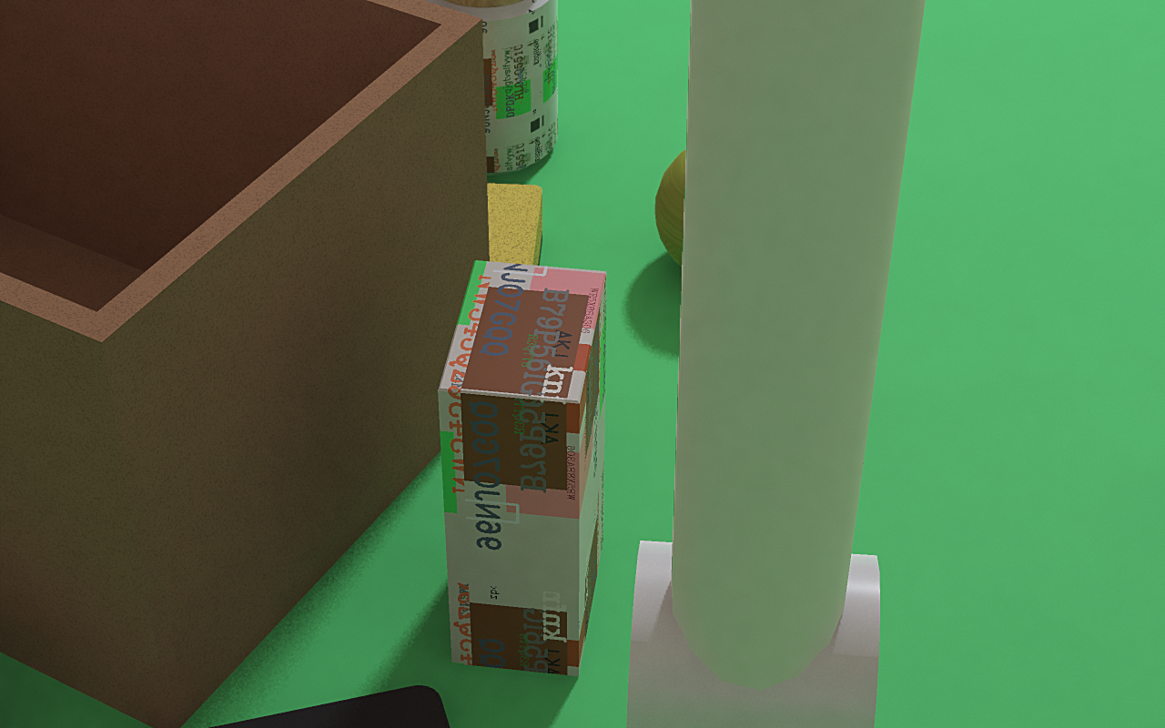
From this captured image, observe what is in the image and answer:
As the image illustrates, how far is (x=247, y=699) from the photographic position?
972mm

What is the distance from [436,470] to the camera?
3.555 feet

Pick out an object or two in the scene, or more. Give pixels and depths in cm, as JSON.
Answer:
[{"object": "box", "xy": [524, 465], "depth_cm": 90.4}]

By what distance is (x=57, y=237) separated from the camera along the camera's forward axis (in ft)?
4.008

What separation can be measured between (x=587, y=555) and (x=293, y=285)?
0.176 m

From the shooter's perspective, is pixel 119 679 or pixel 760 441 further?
pixel 119 679

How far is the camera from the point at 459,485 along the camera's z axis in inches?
36.06

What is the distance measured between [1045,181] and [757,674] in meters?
0.582

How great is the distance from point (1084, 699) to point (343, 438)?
0.347 metres

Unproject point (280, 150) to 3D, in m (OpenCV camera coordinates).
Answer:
(-0.147, -0.104, 1.085)

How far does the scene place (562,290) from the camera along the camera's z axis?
93.2cm

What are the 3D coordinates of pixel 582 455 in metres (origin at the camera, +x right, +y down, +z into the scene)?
(0.000, 0.037, 0.907)

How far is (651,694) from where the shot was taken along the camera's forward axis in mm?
776

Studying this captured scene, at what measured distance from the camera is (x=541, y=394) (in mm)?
881

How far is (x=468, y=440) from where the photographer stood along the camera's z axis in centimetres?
89.9

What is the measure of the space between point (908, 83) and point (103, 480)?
0.406 m

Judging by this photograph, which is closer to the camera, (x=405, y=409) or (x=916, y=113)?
(x=405, y=409)
